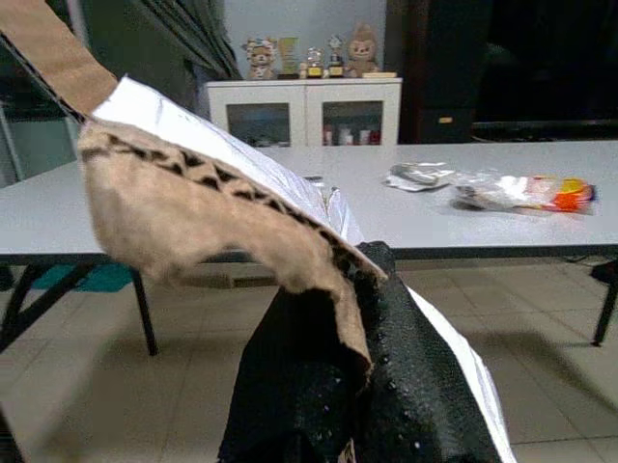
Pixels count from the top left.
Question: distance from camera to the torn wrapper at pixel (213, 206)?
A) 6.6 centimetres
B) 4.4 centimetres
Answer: A

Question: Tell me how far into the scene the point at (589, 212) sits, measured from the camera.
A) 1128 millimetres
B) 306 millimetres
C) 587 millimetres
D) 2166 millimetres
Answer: C

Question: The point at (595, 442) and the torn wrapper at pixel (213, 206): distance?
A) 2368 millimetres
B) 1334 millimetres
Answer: B

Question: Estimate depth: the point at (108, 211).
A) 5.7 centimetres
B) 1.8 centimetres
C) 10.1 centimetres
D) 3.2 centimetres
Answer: A

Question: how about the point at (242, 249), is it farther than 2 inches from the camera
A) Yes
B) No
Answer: A

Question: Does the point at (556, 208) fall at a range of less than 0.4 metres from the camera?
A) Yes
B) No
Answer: B

